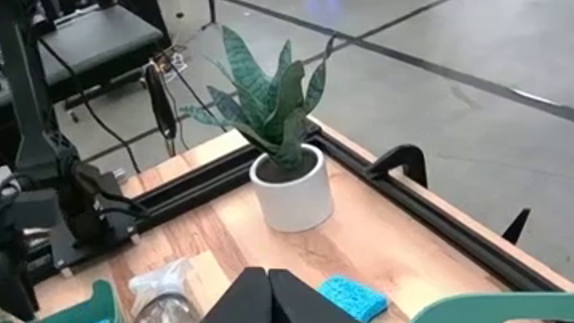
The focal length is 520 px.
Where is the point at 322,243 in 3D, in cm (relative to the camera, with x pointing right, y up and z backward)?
(4.1, -10.0, -63.5)

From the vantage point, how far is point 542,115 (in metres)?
2.396

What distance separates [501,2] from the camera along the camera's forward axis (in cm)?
355.7

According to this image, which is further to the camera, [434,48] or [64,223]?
[434,48]

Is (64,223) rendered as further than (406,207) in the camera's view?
Yes

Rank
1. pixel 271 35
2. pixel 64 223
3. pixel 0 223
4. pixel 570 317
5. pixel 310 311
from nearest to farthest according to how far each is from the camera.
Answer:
pixel 310 311, pixel 570 317, pixel 0 223, pixel 64 223, pixel 271 35

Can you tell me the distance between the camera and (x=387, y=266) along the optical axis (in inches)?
22.88

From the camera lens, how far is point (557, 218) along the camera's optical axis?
185.8 cm

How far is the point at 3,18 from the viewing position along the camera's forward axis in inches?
24.07

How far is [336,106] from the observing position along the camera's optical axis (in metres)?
2.937

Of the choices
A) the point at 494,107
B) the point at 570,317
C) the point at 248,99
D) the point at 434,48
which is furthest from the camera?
the point at 434,48

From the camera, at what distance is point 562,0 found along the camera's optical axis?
333.8 cm

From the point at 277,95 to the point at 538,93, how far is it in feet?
7.502

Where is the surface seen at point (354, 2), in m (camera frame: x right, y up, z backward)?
(0.504, 1.237, -4.275)

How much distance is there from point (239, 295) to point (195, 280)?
566mm

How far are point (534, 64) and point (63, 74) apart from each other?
95.58 inches

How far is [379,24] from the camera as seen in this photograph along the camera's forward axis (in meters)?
3.742

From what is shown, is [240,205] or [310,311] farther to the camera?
[240,205]

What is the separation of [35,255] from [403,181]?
53.2 centimetres

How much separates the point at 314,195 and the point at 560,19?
117.37 inches

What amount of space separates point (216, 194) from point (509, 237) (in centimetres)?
55.0

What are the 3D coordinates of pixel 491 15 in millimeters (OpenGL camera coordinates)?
(1229, 884, -3428)

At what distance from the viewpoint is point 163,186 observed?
80.0 cm
